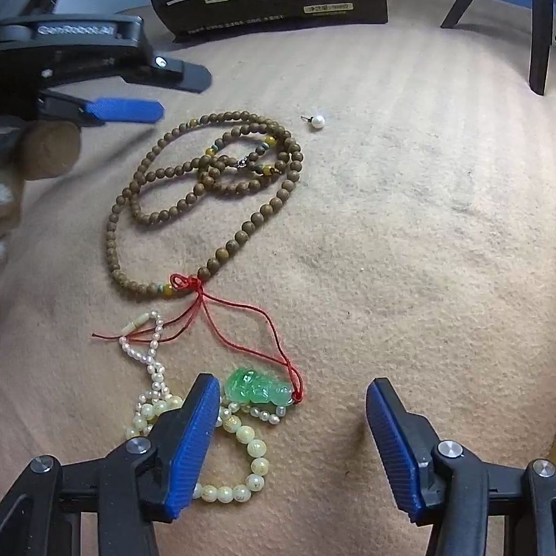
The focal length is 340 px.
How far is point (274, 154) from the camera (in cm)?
19.0
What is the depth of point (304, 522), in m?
0.116
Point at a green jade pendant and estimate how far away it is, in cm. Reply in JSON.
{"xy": [247, 386], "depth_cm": 13.8}
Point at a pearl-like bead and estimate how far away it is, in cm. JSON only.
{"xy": [256, 448], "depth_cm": 12.9}
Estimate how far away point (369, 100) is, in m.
0.195
